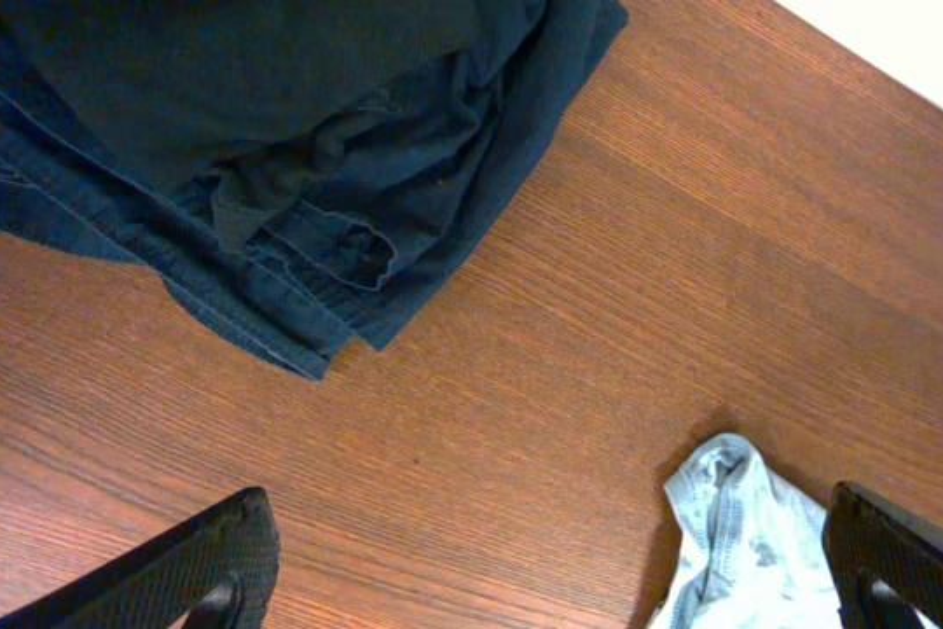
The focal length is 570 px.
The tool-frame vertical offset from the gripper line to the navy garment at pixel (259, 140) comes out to 1.3 in up.
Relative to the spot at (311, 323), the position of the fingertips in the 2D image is lower.
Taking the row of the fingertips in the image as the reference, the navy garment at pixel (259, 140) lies above it.
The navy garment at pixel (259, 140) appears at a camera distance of 9.4 in.
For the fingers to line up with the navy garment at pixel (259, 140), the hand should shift 5.0 in to the left.
